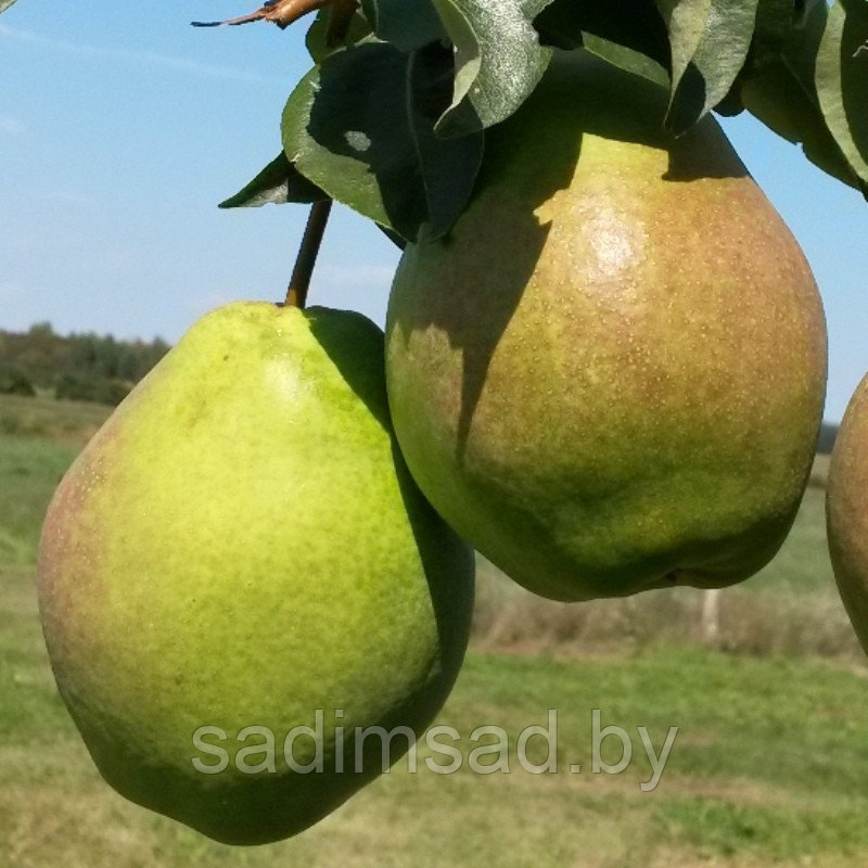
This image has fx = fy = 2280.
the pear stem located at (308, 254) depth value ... 450 mm
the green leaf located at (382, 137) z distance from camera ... 411 mm
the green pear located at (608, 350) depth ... 378 mm
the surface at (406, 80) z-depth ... 411 mm
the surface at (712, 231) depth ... 388 mm
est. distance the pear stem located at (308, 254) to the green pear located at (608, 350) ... 93 mm
